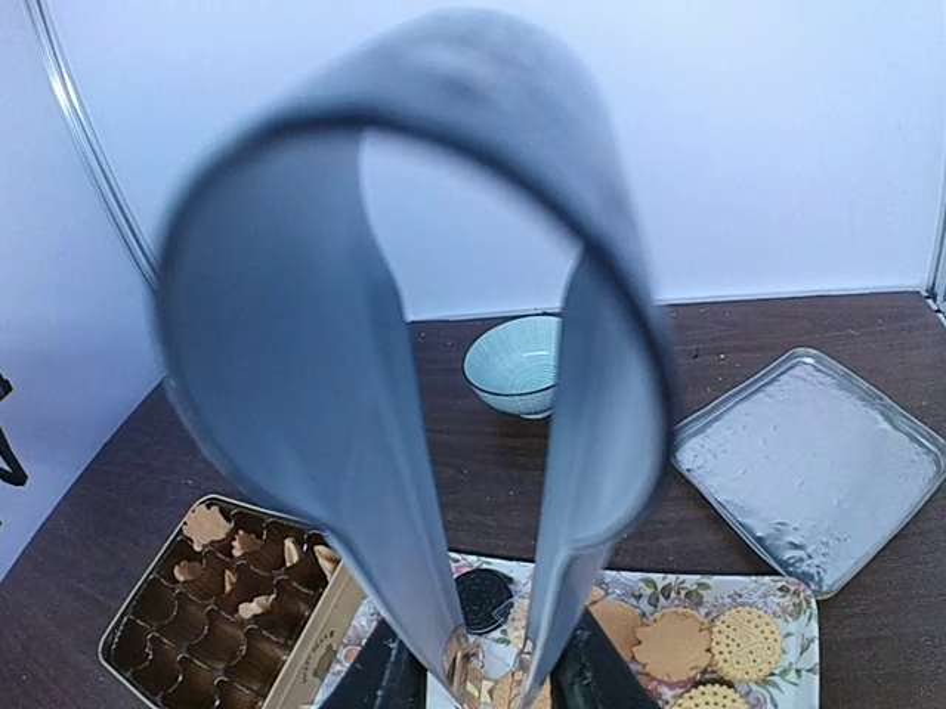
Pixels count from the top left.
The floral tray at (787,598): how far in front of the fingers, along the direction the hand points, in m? 0.097 m forward.
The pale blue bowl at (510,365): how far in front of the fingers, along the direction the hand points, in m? 0.369 m forward.
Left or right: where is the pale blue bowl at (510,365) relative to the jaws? Going by the photo, right.
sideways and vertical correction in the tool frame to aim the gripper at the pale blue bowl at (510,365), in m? Move 0.026 m right and 0.117 m down.
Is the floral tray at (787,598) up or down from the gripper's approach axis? Go down.
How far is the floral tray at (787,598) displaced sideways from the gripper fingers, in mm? Roughly 184 mm right.
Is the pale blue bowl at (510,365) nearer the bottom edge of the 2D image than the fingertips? No.
